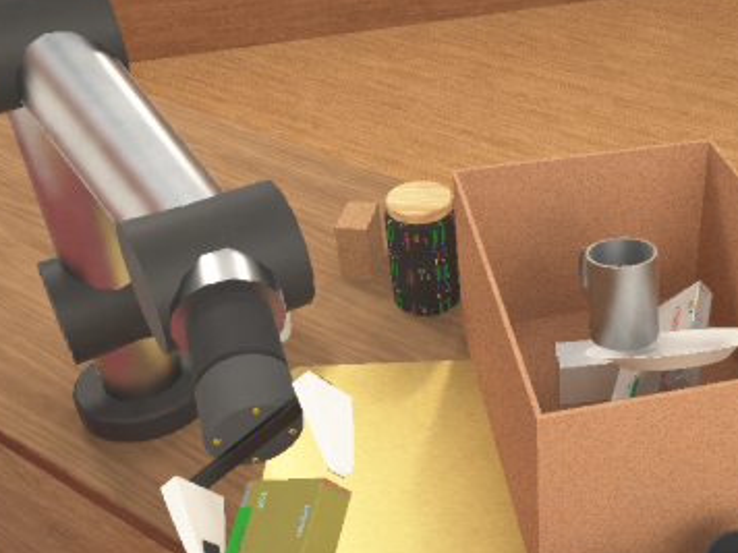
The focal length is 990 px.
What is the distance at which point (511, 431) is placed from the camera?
897 millimetres

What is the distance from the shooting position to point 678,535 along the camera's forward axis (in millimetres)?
840

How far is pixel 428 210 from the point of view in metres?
1.15

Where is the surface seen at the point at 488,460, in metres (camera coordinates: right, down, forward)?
(0.124, 0.190, 1.014)

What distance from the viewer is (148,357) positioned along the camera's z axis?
1085 mm

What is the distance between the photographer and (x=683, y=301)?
1.01 meters

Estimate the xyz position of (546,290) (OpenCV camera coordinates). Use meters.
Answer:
(0.213, 0.018, 1.169)

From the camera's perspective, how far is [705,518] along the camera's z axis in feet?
2.73

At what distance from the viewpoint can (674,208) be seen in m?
1.12

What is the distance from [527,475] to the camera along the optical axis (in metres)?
0.83

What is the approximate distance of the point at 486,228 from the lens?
43.75 inches
